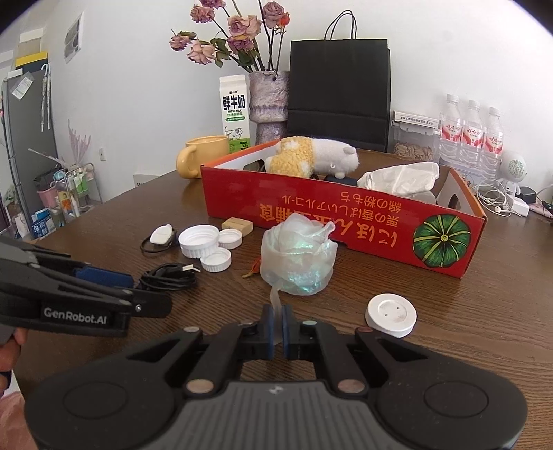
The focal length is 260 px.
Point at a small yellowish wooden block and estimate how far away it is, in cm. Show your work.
Pixel: (242, 225)
Endpoints: (223, 223), (252, 230)
Apparent size = sqrt((252 - 223)^2 + (230 - 223)^2) = 30 px
Actual size: about 3.6 cm
Distance = focal length * actual size / apparent size = 260 * 3.6 / 30 = 31.2 cm
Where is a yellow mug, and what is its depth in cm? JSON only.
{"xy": [200, 150], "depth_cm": 47.0}
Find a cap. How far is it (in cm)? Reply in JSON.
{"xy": [390, 313], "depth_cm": 17.6}
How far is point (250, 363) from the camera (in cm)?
15.7
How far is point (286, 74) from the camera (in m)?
0.554
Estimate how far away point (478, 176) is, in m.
0.425
